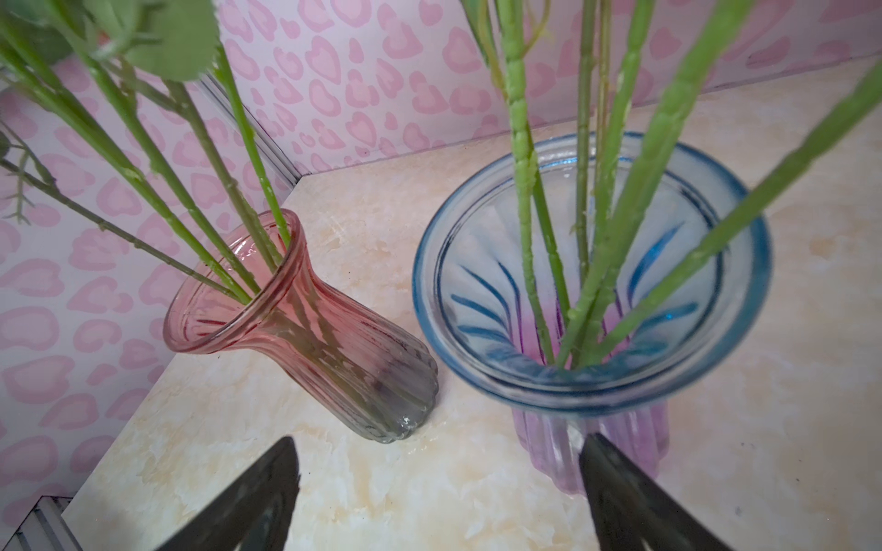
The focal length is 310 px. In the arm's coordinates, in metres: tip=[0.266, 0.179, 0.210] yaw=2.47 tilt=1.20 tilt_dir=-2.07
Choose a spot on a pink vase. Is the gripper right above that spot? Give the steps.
Pink vase: at (363, 366)
Spot straight below the gripper: (545, 510)
Error right in the picture ~ -0.104 m
Error up in the picture ~ 0.085 m
Picture right, in the arm's axes = (cos(yaw), sin(yaw)) = (cos(2.47), sin(2.47)) = (-0.783, 0.622)
Picture up, in the arm's axes = (-sin(yaw), cos(yaw)) = (-0.622, -0.783)
Move = error right * picture right + error up * picture up = -0.104 * (-0.783, 0.622) + 0.085 * (-0.622, -0.783) = (0.029, -0.131) m
Goal = tip + move = (0.266, 0.179) + (0.029, -0.131) = (0.295, 0.048) m
Length of the move = sqrt(0.029**2 + (-0.131)**2) = 0.134 m
Lined up (within 0.02 m)? 0.134 >= 0.02, so no
